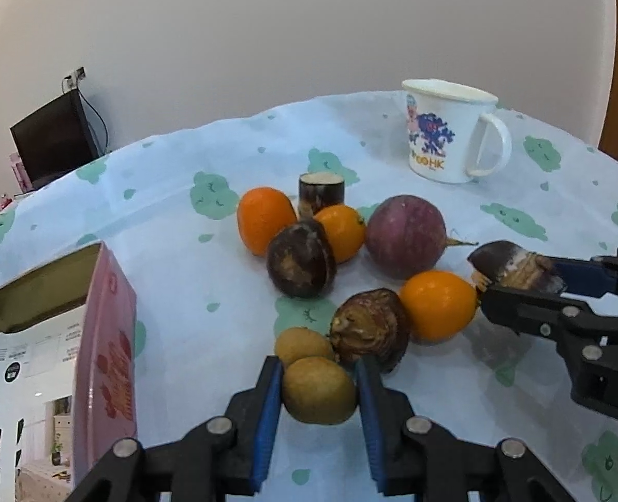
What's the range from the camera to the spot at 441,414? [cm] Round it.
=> 12
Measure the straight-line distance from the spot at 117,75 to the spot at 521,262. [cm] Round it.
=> 171
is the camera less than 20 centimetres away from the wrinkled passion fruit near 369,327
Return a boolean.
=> true
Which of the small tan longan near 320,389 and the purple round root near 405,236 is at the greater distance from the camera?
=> purple round root
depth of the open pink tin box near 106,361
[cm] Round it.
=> 13
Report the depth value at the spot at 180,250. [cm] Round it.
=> 24
